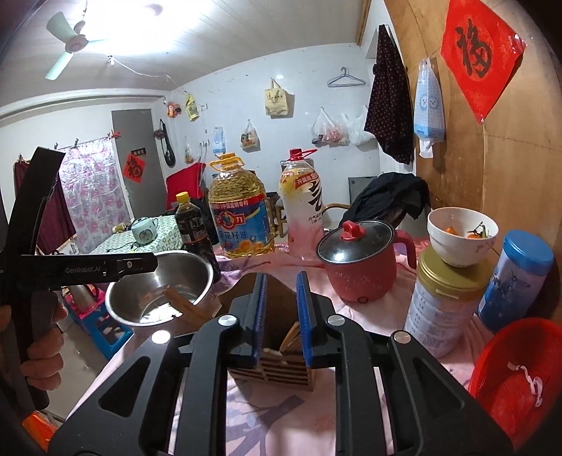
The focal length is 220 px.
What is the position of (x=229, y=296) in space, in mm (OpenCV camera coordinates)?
(-75, 103, 291)

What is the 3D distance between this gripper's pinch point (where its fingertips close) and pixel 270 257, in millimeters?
487

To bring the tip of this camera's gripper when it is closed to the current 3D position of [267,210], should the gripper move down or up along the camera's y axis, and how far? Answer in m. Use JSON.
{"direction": "up", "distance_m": 0.077}

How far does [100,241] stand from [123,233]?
0.34m

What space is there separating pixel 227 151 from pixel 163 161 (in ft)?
3.62

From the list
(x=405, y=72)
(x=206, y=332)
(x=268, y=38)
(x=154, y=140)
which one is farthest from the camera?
(x=154, y=140)

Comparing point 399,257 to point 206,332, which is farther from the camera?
point 399,257

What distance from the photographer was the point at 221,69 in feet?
7.14

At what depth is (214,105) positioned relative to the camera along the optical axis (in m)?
2.41

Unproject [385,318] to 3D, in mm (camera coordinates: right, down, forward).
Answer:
(210, 190, 369)

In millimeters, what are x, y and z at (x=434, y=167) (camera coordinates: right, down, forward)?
(681, -256, 764)

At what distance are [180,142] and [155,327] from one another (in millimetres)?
3044

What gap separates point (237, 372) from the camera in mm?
285

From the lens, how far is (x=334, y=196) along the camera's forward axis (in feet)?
8.41

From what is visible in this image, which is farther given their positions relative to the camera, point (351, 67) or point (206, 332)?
point (351, 67)

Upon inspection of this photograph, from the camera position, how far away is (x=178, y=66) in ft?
5.67

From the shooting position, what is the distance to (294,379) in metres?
0.25

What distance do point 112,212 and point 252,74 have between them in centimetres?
235.1

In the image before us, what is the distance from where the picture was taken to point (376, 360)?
0.221ft

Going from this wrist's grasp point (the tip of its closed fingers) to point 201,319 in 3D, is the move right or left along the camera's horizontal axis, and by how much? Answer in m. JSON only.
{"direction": "left", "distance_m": 0.103}

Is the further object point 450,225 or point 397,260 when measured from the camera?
point 397,260

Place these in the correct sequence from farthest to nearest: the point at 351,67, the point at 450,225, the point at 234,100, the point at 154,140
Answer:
the point at 154,140 → the point at 234,100 → the point at 351,67 → the point at 450,225

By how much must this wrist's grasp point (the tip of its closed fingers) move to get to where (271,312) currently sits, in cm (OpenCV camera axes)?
(-1.5, 8.4, 14.9)

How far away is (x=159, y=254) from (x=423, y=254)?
60.7 centimetres

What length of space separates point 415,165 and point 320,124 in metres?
1.45

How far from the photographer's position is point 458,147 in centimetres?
51.8

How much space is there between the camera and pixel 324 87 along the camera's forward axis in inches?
79.93
